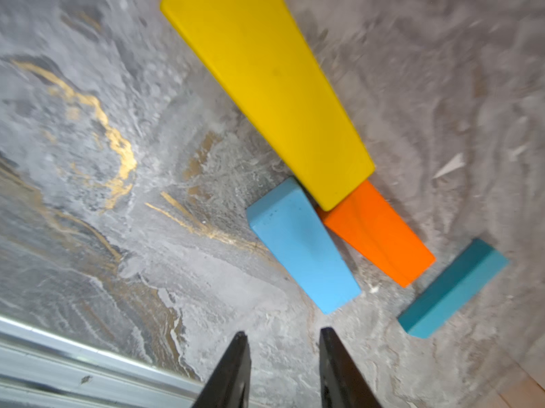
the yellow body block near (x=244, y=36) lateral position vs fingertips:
1.2 cm to the left
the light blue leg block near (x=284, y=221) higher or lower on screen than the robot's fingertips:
higher
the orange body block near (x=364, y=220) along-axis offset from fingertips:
4.0 cm
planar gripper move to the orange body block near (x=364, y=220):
4.1 cm to the right and 3.0 cm up
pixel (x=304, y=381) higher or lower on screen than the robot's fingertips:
lower
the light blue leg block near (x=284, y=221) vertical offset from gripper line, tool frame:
3.6 cm up
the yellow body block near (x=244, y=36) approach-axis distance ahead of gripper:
2.0 cm
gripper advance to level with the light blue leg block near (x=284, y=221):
2.8 cm
